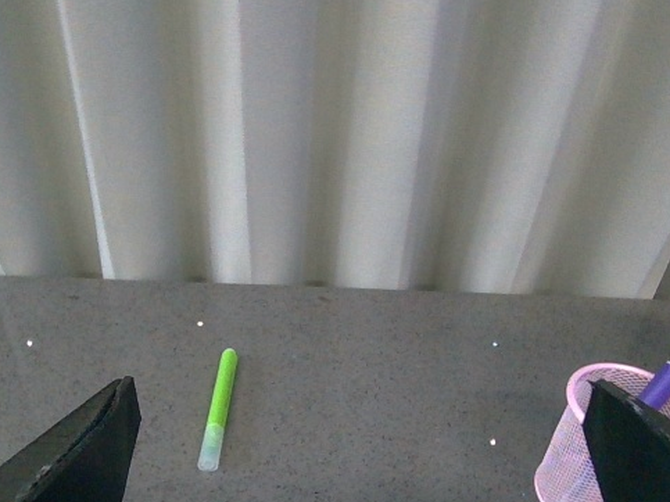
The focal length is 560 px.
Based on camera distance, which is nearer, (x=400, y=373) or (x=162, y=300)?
(x=400, y=373)

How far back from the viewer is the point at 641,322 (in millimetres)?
642

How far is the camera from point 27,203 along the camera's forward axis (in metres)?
0.602

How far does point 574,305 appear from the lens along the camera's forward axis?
66.4cm

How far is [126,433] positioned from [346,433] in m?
0.387

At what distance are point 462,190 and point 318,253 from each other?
0.600ft

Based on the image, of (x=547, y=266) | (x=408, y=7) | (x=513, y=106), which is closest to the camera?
(x=408, y=7)

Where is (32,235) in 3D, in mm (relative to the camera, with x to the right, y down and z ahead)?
(-350, -19, 623)

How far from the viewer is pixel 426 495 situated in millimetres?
410

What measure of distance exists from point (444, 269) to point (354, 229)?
0.144 meters

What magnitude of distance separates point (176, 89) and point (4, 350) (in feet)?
1.014

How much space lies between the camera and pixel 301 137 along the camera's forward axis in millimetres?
578

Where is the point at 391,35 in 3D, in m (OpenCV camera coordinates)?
(0.051, -0.196, 0.519)

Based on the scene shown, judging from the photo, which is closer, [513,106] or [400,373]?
[400,373]

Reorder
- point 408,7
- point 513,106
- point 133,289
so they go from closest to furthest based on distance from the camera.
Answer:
point 408,7 → point 513,106 → point 133,289

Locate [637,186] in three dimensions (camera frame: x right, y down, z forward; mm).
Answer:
(332, -70, 628)

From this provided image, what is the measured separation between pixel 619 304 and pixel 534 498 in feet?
1.125

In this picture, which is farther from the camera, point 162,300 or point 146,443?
point 162,300

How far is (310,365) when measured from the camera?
1.741 feet

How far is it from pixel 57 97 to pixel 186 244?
209 mm

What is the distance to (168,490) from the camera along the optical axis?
39.3 cm

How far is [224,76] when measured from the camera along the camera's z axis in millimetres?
530

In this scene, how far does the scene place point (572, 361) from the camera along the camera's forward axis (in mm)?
569
